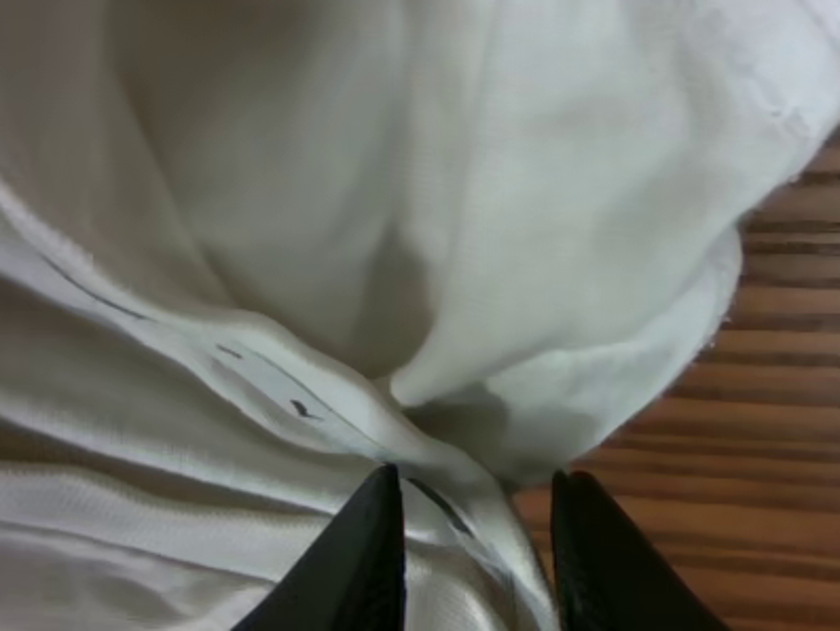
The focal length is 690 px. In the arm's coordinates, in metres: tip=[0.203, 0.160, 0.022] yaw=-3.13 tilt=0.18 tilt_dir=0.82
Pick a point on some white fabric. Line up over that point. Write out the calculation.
White fabric: pixel (309, 142)
Spot straight below the gripper: (509, 392)
Error right in the picture ≈ -0.032 m
Error up in the picture ≈ 0.038 m
Picture right, in the arm's axes = (cos(yaw), sin(yaw)) = (cos(-3.13), sin(-3.13)) = (-1.000, -0.012)
Picture up, in the arm's axes = (-sin(yaw), cos(yaw)) = (0.012, -1.000)
Move = error right × picture right + error up × picture up = -0.032 × (-1.000, -0.012) + 0.038 × (0.012, -1.000) = (0.032, -0.038) m
Goal = tip + move = (0.203, 0.160) + (0.032, -0.038) = (0.235, 0.122) m
Distance to move = √(0.032² + (-0.038)²) = 0.050 m
Lined up before the move (within 0.02 m)? 0.050 ≥ 0.02, so no
